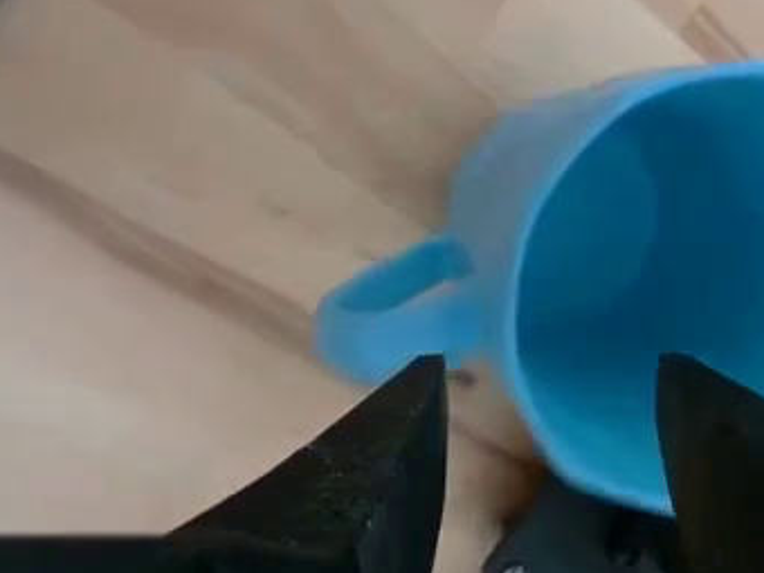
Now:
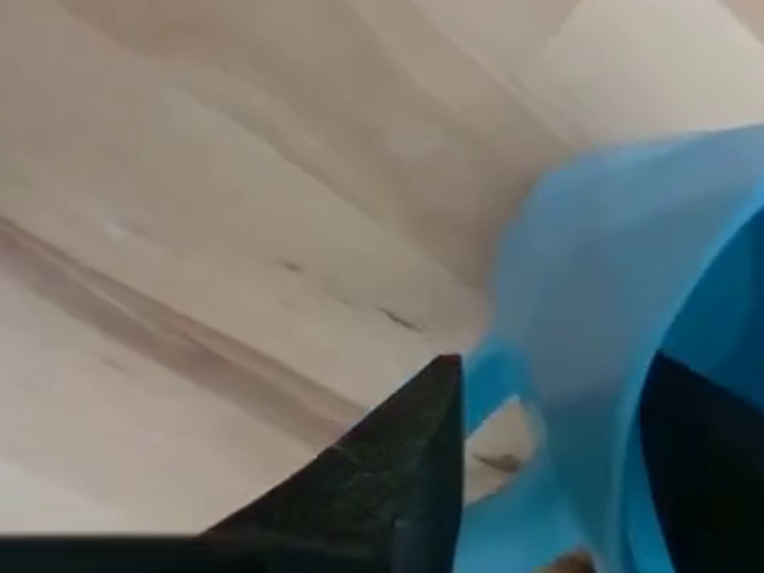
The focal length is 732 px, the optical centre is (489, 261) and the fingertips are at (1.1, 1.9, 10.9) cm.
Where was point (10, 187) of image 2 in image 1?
[53, 148]
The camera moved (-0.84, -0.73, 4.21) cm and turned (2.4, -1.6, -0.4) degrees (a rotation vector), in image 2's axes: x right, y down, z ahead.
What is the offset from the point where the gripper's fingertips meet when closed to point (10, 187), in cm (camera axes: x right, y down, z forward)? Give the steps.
In image 1: (53, 148)
Lens distortion: small
Without the rotation = (53, 148) rotated by (-2.4, 1.6, 0.4) degrees = (83, 178)
Disparity in x = 83 - 10 = 73 px
Pixels from centre = 83 - 489 = -406 px
Depth = (focal length * move right - pixels from centre * move ahead) / disparity = (732 * (-0.84) - (-406) * 4.21) / 73 = (-614.88 - (-1709.26)) / 73 = 1094.38 / 73 = 15.0 cm
Right of the camera = (x - centre x) * depth / focal length = (10 - 489) * 15.0 / 732 = -9.8 cm
Down from the camera = (y - centre y) * depth / focal length = (187 - 261) * 15.0 / 732 = -1.5 cm
From the fingertips = (right, down, depth) - fingertips = (-9.8, -1.5, 15.0) - (1.1, 1.9, 10.9) = (-10.9, -3.4, 4.1) cm
Is that point where the fingertips would close? no
